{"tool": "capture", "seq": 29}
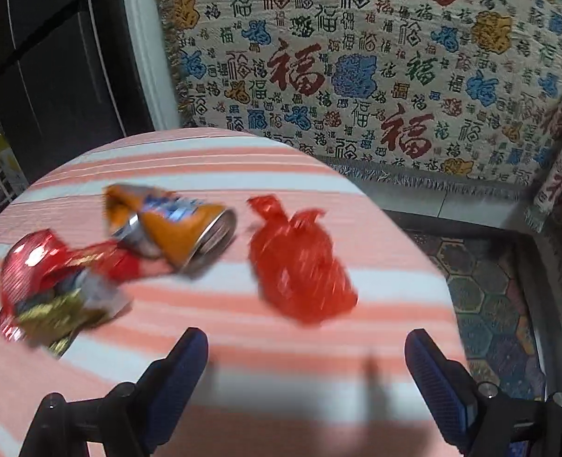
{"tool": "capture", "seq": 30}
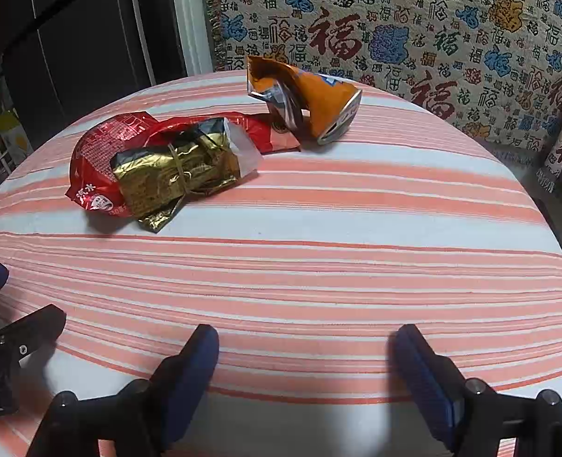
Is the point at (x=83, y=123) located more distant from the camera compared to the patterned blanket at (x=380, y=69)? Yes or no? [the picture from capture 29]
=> Yes.
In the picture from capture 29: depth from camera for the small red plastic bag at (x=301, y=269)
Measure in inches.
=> The depth of the small red plastic bag at (x=301, y=269) is 6.3 inches.
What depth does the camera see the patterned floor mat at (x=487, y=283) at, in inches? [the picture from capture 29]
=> The estimated depth of the patterned floor mat at (x=487, y=283) from the camera is 26.2 inches.
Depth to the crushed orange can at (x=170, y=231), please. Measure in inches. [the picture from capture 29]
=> The distance from the camera to the crushed orange can at (x=170, y=231) comes out to 6.4 inches.
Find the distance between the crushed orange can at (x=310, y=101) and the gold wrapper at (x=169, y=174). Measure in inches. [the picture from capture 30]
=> The distance from the crushed orange can at (x=310, y=101) to the gold wrapper at (x=169, y=174) is 4.0 inches.
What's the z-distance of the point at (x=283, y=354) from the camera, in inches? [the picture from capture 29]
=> The distance between the lens and the point at (x=283, y=354) is 6.1 inches.
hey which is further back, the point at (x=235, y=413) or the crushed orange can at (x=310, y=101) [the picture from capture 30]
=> Between the point at (x=235, y=413) and the crushed orange can at (x=310, y=101), the object deeper in the scene is the crushed orange can at (x=310, y=101).
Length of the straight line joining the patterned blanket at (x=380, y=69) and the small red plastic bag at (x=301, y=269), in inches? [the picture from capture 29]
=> Between the patterned blanket at (x=380, y=69) and the small red plastic bag at (x=301, y=269), the distance is 19.4 inches.
